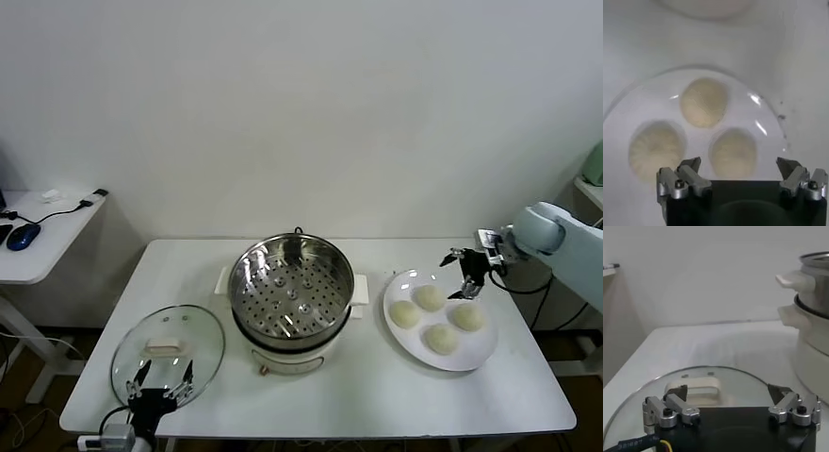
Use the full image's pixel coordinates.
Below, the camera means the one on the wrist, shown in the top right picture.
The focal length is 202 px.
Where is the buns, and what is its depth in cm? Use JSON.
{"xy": [705, 102], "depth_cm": 33.5}
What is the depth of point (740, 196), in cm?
14.5
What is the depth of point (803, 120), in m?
0.378
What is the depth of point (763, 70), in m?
0.372
